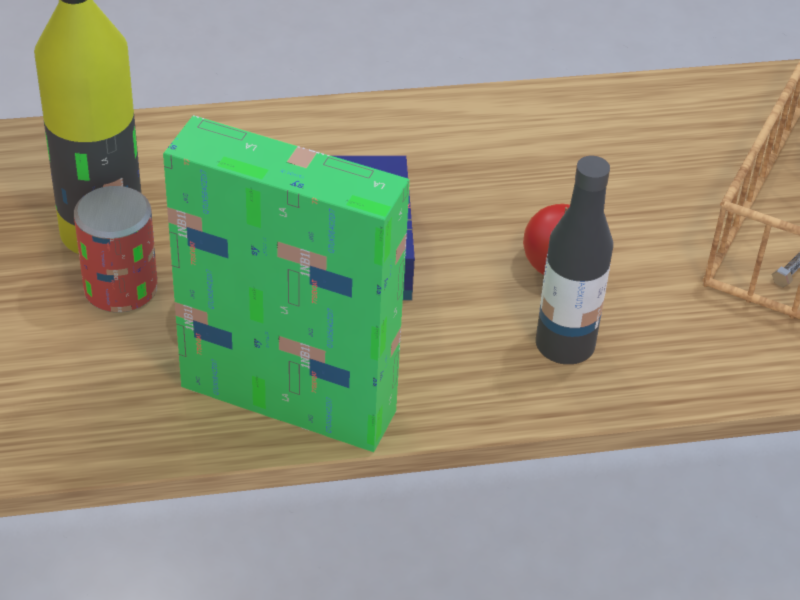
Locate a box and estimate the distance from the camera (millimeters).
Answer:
(287, 279), 1465 millimeters

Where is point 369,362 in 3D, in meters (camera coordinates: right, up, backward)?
(-0.027, -0.055, -1.497)

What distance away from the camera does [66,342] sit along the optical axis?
1.664 m

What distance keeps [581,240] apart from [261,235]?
0.309 meters

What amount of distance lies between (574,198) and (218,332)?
346mm

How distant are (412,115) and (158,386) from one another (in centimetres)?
48.6

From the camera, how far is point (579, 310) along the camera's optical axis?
1.615m

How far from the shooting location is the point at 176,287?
1.530 metres

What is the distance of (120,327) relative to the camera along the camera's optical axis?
5.515ft

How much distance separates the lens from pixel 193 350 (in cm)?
158.2

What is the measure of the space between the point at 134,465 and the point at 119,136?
32.5 centimetres

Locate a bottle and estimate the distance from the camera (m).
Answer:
(577, 270), 1.578 m

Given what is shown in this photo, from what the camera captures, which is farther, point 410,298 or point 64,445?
point 410,298

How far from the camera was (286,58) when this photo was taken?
11.403ft

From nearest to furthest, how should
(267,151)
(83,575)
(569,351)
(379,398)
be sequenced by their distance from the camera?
(267,151), (379,398), (569,351), (83,575)

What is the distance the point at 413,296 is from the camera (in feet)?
5.667

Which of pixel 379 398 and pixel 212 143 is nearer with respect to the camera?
pixel 212 143

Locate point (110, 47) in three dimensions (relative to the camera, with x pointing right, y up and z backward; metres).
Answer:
(-0.271, 0.236, -1.591)

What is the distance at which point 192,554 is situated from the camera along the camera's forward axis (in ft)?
8.540
